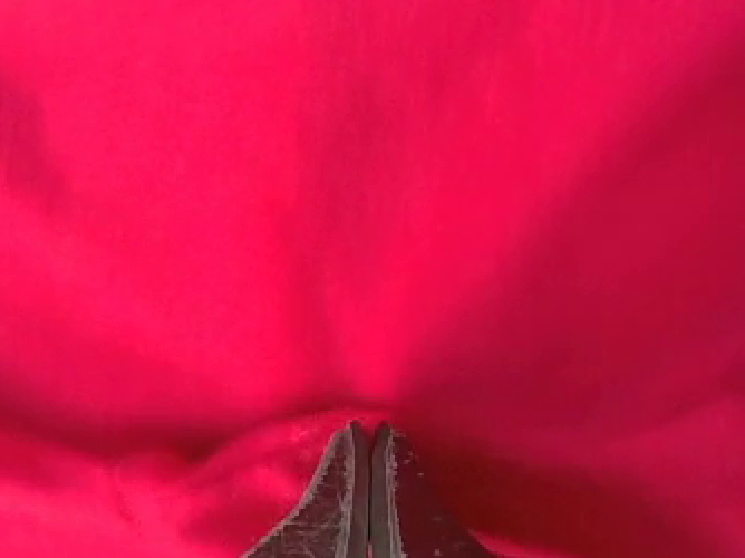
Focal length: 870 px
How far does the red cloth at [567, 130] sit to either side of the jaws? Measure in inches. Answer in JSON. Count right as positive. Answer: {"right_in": 1.2}
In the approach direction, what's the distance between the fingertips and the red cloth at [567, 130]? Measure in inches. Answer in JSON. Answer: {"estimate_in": 1.2}
